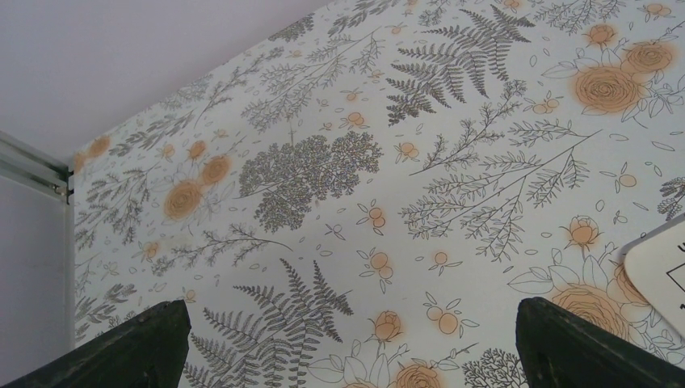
(1) Depth ordering question: the point at <405, 365> in front of the flowered cloth located at <323, 178> relative to the camera?
Solution: yes
(2) Of the point at <71, 285> and the point at <585, 204>, which one is farther from the camera?
Solution: the point at <71, 285>
(3) Distance from camera to the point at <349, 339>: does it exceed 18 inches?
Solution: no
(4) So how far away from us is the point at <482, 247> in this picture?
Solution: 9.2 inches
